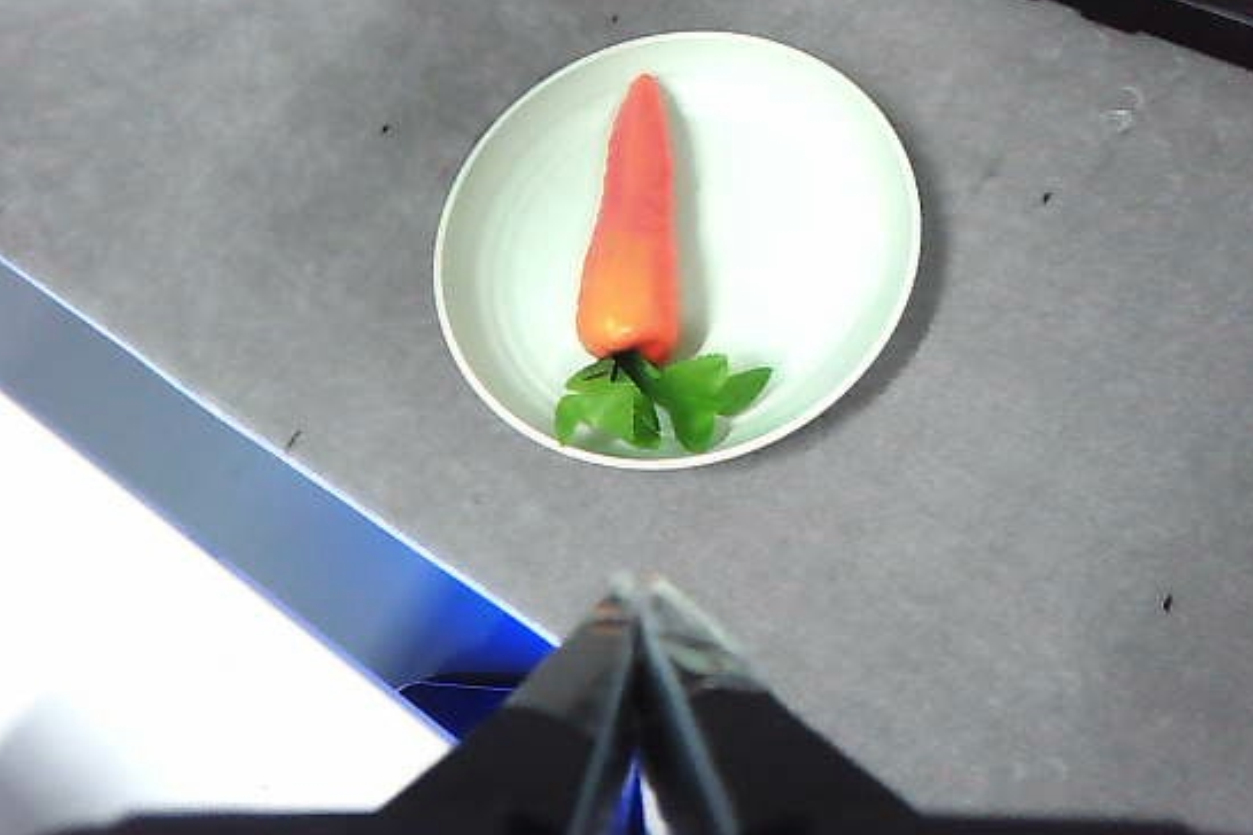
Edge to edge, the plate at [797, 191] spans 0.194 m.
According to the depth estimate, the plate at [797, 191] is 0.433 m from the camera.
